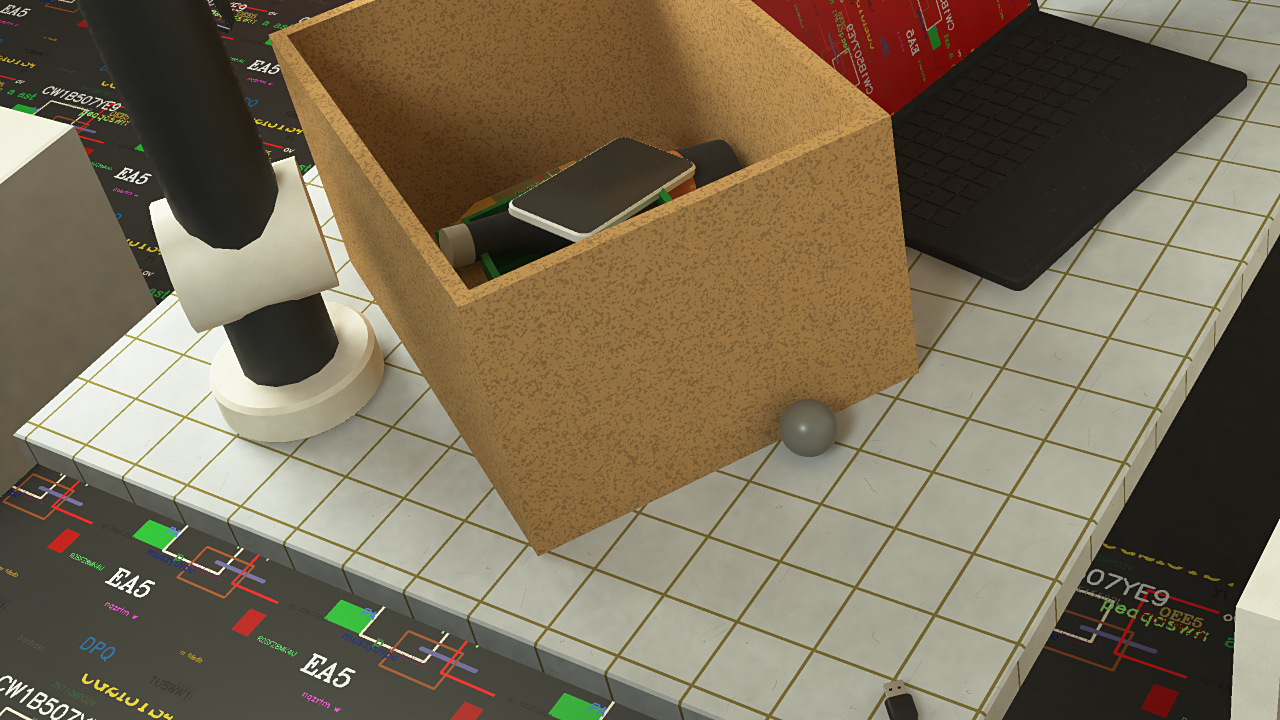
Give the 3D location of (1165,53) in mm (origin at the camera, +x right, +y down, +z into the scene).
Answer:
(433, -253, 1514)

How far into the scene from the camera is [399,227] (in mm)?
1174

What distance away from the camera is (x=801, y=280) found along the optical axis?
3.937ft

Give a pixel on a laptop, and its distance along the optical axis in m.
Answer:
[1010, 118], 1.484 m

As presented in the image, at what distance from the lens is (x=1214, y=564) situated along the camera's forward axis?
208.8 cm

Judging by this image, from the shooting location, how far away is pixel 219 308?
1291 mm

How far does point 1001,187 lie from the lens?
4.660 ft

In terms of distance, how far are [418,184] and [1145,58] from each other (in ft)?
1.990

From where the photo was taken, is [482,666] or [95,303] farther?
[95,303]

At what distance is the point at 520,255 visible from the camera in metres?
1.415

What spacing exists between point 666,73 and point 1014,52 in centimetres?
30.1

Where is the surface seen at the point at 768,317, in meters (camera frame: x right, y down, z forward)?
(0.084, -0.028, 1.205)

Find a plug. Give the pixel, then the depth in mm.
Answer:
(899, 702), 1079 mm

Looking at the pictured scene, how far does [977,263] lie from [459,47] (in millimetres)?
437

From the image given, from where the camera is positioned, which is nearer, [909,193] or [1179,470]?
[909,193]

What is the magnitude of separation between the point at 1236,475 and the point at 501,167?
3.042 feet

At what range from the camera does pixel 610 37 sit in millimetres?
1502

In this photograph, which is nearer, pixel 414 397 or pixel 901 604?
pixel 901 604

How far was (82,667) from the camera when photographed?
7.610 feet
